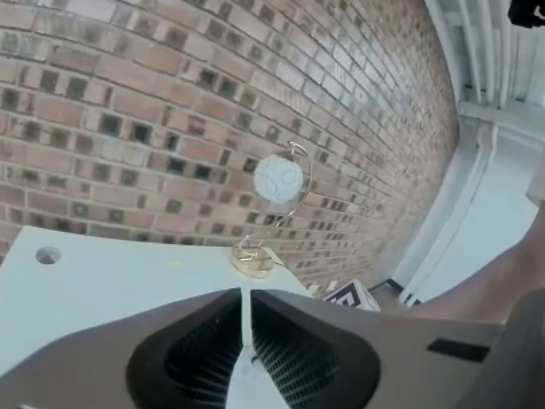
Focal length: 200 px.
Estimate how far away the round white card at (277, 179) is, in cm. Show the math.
Physical size ≈ 13.0 cm
Endpoints: (256, 171), (300, 188)
Size in pixels = √((300 − 256)² + (188 − 171)²) = 47 px
Distance from the camera = focal length × physical size ÷ size in pixels = 200 × 13.0 ÷ 47 = 55.3 cm
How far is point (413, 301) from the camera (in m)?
2.011
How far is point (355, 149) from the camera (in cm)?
85.4
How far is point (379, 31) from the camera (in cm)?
65.6
